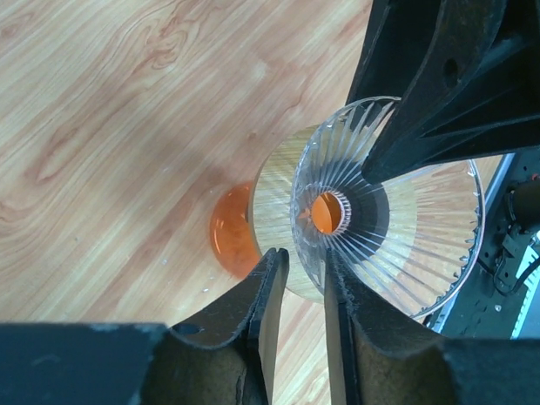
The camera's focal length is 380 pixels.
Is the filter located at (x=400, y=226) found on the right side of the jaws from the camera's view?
Yes
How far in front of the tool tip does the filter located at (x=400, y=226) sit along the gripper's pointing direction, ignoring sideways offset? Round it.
4 centimeters.
